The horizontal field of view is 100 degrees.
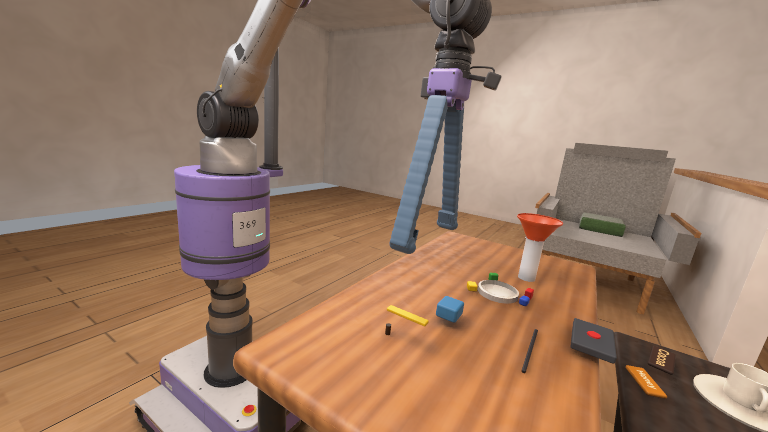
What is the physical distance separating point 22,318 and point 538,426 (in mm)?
2685

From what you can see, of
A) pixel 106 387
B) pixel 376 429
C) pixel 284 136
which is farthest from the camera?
pixel 284 136

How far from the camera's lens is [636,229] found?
3070 millimetres

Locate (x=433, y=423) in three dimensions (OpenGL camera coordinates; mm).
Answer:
(75, -313, -488)

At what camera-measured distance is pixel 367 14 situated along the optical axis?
5.185 m

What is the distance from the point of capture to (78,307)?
199.5cm

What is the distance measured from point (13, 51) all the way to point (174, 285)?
9.726 feet

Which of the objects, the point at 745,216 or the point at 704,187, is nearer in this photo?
the point at 745,216

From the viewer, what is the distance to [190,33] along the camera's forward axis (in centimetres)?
430.2

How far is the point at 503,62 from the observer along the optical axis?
15.717ft

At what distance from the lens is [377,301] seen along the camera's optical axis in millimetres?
820

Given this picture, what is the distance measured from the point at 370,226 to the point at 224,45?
3422 mm

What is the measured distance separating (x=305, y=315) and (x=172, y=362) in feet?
3.179

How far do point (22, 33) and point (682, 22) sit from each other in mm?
6949

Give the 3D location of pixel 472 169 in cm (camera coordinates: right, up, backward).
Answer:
(145.2, 76.3, -530.4)

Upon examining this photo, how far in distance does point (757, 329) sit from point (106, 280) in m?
4.200

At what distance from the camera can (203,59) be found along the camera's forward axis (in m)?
4.506

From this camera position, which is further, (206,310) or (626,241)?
(626,241)

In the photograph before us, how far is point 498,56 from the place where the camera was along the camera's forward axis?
15.790 ft

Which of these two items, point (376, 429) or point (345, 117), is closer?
point (376, 429)

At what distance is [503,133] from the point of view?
4.957 meters

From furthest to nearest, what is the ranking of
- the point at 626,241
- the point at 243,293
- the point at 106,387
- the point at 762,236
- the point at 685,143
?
1. the point at 685,143
2. the point at 626,241
3. the point at 762,236
4. the point at 106,387
5. the point at 243,293

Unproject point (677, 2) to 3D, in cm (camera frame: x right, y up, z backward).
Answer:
(337.9, 245.8, -372.1)
